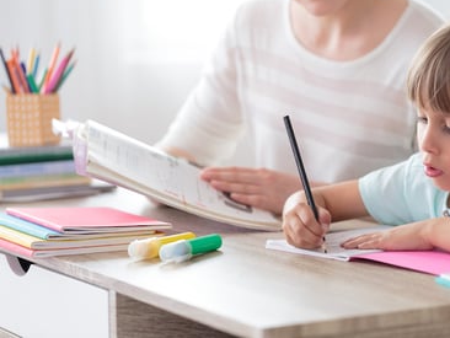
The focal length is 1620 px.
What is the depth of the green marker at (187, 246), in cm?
202.7
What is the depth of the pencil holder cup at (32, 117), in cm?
270.6
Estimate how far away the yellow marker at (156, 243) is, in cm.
204.3
